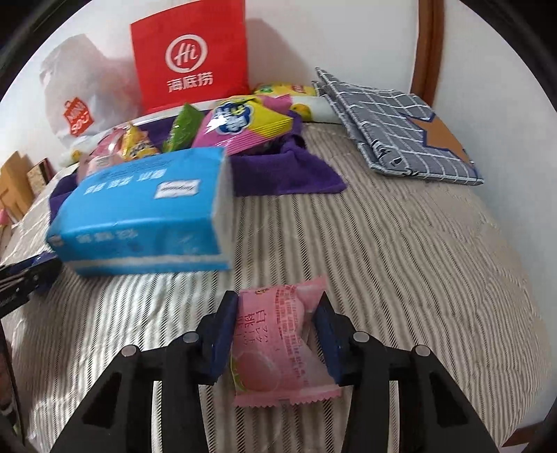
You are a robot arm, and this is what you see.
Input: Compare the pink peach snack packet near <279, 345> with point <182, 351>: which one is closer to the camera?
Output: Point <182, 351> is in front.
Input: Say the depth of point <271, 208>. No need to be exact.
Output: Approximately 19 cm.
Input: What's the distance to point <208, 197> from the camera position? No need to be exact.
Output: Looks like 11 cm.
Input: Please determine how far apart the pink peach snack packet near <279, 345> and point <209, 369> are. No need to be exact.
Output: 3 cm or so.
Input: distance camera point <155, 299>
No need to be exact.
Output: Looks like 13 cm.
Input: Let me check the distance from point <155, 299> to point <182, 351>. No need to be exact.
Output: Somewhere around 8 cm.
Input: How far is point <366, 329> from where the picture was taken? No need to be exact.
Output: Approximately 12 cm.
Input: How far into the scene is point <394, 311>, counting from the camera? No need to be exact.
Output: Roughly 12 cm.
